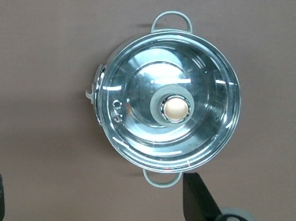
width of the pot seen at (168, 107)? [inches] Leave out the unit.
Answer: 9.7
